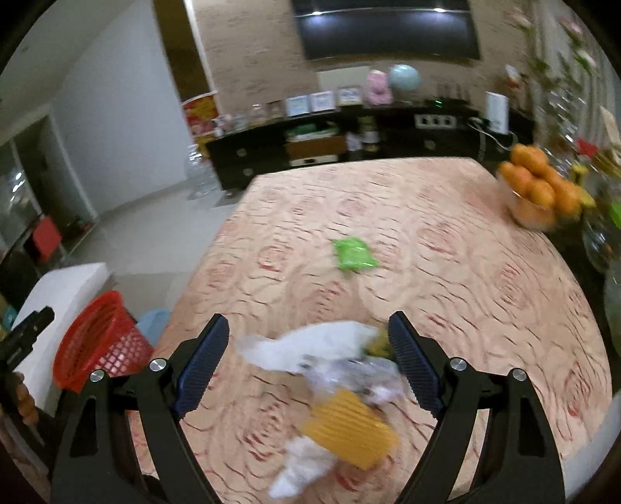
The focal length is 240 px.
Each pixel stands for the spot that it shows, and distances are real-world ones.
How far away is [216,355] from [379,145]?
152.9 centimetres

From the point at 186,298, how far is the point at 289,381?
0.739 feet

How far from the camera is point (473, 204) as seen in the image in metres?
0.376

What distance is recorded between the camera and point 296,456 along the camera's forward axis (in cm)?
14.4

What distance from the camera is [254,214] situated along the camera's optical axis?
19.64 inches

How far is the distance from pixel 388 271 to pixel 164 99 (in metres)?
2.250

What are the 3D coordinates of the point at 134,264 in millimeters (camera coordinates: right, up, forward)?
(-1161, -56, 1296)

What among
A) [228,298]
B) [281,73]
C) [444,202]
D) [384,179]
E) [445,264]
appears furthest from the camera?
[281,73]

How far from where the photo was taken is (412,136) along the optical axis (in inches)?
42.87

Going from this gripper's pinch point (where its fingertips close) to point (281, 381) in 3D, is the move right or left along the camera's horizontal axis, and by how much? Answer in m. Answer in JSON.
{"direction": "left", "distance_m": 0.029}

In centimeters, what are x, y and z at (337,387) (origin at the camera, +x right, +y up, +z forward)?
(2.3, -10.4, 16.7)

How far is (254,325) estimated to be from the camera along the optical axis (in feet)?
0.939

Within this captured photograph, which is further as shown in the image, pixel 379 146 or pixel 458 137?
pixel 379 146

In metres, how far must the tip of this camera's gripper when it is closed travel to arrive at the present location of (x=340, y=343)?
0.108

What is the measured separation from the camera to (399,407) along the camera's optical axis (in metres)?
0.178

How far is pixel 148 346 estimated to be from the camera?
32.0 centimetres

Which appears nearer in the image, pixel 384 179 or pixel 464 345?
pixel 464 345

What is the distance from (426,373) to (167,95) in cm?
233.3

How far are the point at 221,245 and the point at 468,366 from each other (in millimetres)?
438

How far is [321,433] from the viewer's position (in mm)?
137

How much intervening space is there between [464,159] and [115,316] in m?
0.834

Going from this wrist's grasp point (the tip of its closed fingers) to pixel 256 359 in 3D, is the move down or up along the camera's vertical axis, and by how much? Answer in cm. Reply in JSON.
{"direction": "down", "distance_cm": 6.4}

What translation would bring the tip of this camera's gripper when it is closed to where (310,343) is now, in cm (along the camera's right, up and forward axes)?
(0.1, -5.1, 9.9)

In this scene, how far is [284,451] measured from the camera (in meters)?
0.166

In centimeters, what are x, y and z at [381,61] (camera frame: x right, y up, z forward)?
(48.9, 131.0, 115.7)

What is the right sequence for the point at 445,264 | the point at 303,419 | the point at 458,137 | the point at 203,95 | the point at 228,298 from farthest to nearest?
the point at 203,95 → the point at 458,137 → the point at 228,298 → the point at 445,264 → the point at 303,419

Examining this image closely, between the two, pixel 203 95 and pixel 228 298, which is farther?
pixel 203 95
